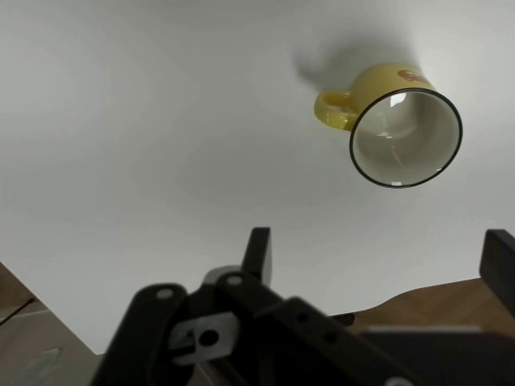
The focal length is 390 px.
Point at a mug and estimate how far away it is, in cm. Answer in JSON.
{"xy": [399, 117], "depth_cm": 40.6}
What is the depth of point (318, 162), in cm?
44.7
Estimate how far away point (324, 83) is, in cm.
39.1
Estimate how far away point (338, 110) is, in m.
0.344
